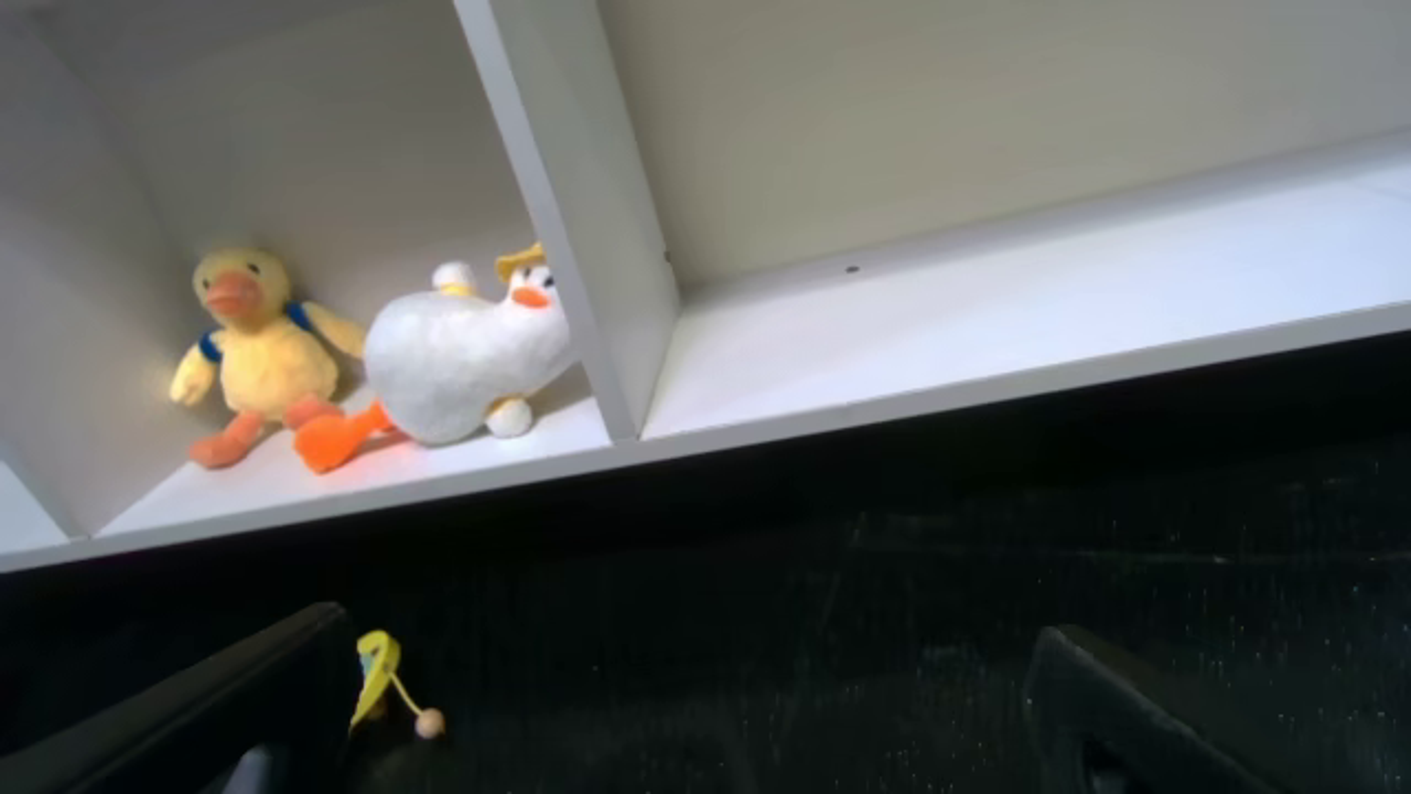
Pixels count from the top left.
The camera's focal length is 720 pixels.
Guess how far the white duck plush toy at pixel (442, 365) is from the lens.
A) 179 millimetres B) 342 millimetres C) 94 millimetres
B
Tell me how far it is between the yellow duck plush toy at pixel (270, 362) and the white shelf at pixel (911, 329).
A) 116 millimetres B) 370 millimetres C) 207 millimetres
B
